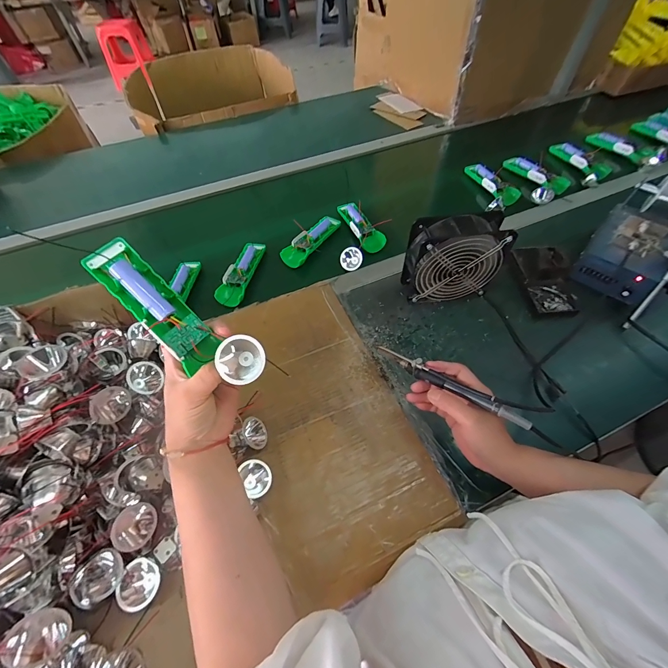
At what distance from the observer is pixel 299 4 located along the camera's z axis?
6.697 ft

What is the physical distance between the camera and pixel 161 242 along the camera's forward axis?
79.7 cm

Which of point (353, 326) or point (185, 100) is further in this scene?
point (185, 100)

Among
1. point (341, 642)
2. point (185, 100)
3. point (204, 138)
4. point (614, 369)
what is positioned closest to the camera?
point (341, 642)

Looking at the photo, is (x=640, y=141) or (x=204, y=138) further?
(x=204, y=138)

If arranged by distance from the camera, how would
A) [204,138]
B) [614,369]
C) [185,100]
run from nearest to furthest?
[614,369] < [204,138] < [185,100]

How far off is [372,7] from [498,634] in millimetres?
1544

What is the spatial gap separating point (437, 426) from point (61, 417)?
18.05 inches

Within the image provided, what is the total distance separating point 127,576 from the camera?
335 millimetres

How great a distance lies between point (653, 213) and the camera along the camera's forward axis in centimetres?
50.3

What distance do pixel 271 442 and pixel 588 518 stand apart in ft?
1.13

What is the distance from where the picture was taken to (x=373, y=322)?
56.7 cm

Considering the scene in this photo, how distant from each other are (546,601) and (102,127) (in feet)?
7.95

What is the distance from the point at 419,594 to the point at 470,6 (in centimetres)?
88.0

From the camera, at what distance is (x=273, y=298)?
1.911ft

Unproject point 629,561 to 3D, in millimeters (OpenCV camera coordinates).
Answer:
(196, 151, 214)

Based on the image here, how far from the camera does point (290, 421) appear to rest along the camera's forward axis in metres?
0.47

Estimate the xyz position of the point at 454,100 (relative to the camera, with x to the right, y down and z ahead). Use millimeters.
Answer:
(277, -537, 746)

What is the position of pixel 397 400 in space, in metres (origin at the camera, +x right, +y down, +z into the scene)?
(0.094, 0.099, 0.480)

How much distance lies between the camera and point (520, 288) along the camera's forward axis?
56.8cm

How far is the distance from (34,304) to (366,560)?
52.0 cm

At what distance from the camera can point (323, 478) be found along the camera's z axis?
419mm

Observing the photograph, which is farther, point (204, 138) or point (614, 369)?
point (204, 138)
